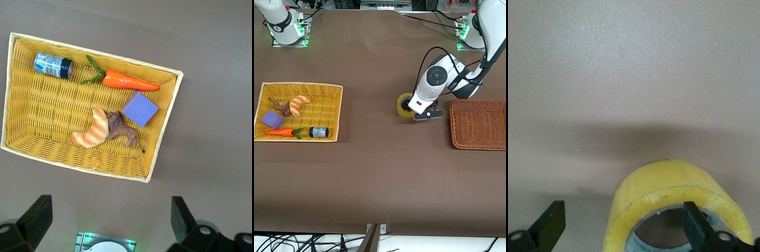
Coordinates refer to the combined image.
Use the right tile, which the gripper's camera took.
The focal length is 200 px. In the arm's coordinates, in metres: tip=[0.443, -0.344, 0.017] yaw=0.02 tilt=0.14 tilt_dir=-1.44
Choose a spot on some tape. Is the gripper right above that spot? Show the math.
Tape: at (670, 183)
Where the gripper would land: (624, 205)
Offset right in the image: about 0.034 m
Offset up in the image: about 0.027 m
Image right, in the arm's axes = (cos(yaw), sin(yaw)) = (cos(0.02), sin(0.02)) = (1.000, 0.020)
Image up, in the arm's axes = (-sin(yaw), cos(yaw)) = (-0.020, 1.000)
Move = offset right * image right + offset up * image up = 0.034 * (1.000, 0.020) + 0.027 * (-0.020, 1.000) = (0.033, 0.028) m
Target = tip + move = (0.443, -0.344) + (0.033, 0.028) = (0.476, -0.316) m
Length of the move = sqrt(0.033^2 + 0.028^2) = 0.043 m
Lined up (within 0.02 m)? 0.043 >= 0.02, so no
